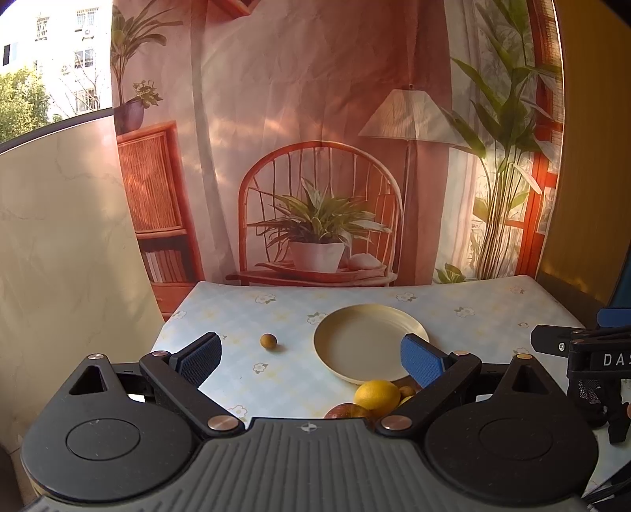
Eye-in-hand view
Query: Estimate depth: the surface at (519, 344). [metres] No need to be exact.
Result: ~0.46 meters.
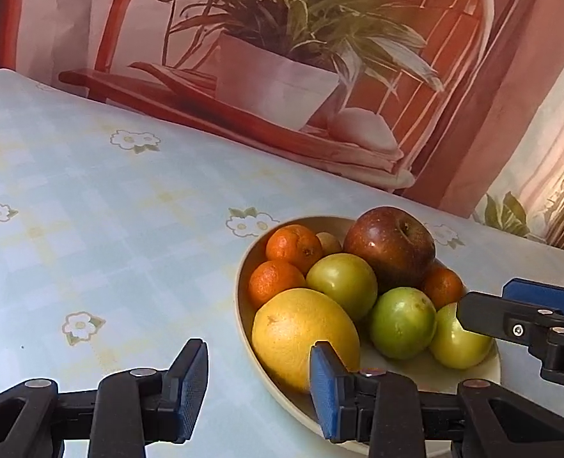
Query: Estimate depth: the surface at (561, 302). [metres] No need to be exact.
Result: ~0.22 meters.
